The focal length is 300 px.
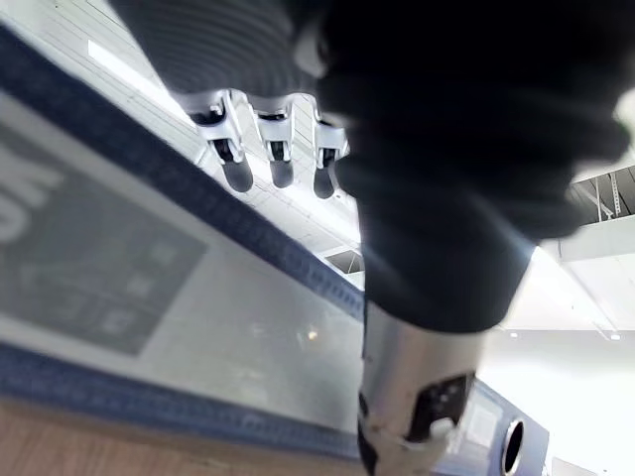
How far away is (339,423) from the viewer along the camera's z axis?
0.09 metres

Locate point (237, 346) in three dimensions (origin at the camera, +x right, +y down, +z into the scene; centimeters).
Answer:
(-2.2, 2.5, 7.4)

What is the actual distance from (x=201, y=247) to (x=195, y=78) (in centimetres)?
4.4

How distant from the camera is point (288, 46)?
2.39 inches

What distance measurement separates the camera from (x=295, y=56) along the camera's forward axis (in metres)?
0.06

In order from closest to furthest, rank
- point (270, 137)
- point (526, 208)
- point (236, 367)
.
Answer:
point (526, 208)
point (236, 367)
point (270, 137)

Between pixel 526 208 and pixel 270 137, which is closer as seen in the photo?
pixel 526 208

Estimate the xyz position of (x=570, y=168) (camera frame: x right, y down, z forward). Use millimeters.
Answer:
(42, -13, 52)

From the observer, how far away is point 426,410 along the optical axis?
0.228ft

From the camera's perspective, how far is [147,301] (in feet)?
0.20

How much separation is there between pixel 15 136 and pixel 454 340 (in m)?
0.09

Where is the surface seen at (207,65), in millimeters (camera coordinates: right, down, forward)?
(-28, -42, 71)

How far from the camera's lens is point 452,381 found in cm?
6.8

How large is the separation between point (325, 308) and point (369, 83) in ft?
0.21

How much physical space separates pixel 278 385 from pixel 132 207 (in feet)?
0.18

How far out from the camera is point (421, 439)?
0.07m

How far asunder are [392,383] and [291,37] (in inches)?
3.00

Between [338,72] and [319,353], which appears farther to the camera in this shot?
[319,353]

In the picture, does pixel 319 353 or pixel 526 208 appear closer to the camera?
pixel 526 208

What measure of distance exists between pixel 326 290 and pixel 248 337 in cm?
2.7

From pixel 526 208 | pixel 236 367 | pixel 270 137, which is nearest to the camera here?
pixel 526 208

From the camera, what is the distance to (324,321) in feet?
0.30

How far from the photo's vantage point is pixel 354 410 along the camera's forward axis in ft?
0.31
